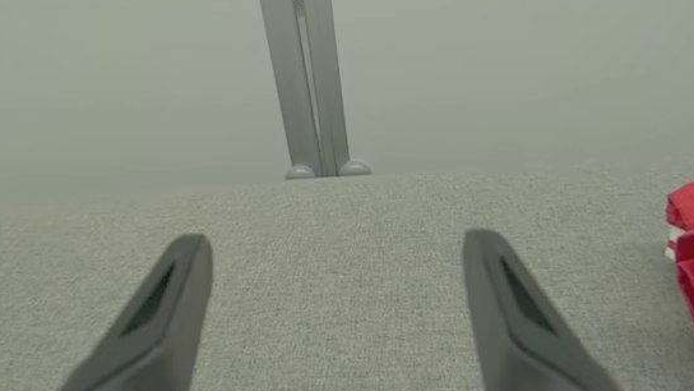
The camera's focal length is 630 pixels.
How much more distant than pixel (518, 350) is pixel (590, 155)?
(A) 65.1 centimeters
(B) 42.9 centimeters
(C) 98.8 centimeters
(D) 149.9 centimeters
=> A
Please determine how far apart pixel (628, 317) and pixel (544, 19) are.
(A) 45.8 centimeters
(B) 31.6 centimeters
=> A
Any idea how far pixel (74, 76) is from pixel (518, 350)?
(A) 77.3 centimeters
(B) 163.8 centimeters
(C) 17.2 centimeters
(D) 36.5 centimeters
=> A
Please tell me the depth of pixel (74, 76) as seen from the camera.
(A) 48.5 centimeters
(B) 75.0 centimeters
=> B
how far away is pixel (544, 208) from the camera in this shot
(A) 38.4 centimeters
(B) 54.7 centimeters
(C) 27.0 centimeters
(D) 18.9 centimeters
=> A
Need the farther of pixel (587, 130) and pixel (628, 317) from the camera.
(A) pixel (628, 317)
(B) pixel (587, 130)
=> B
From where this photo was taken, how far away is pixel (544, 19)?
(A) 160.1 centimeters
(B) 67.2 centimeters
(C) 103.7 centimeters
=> B
